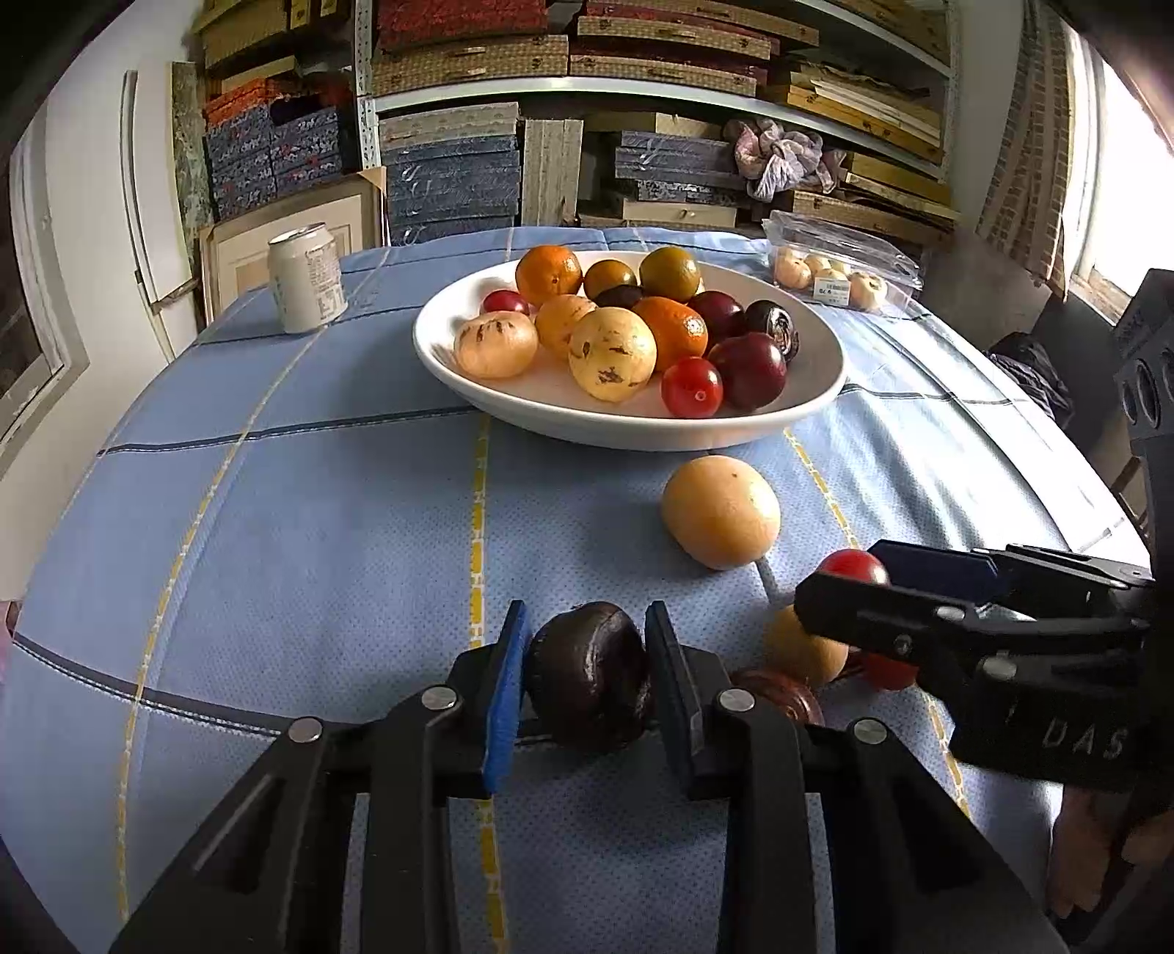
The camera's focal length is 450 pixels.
<question>To push the can @ (303, 256) away from the pale fruit @ (719, 508), which side of the can @ (303, 256) does my hand go on, left or right, from the camera's view?</question>
<answer>Right</answer>
<question>Suppose a cable pulls the can @ (303, 256) and the pale fruit @ (719, 508) toward the lens at the same speed. Does the pale fruit @ (719, 508) arrive first?</question>
<answer>Yes</answer>
<question>When passing the can @ (303, 256) over to the pale fruit @ (719, 508), does the object travel leftward in the photo?</question>
<answer>No</answer>
